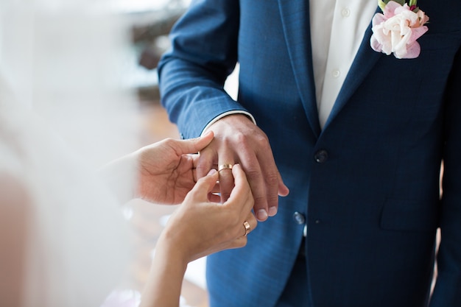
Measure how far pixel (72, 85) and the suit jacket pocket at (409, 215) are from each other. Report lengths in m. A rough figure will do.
0.6 m.
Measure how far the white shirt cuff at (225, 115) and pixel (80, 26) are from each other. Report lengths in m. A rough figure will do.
0.3 m.
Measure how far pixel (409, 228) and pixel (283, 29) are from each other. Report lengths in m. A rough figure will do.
0.4 m.
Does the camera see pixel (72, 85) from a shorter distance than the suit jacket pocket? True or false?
True.
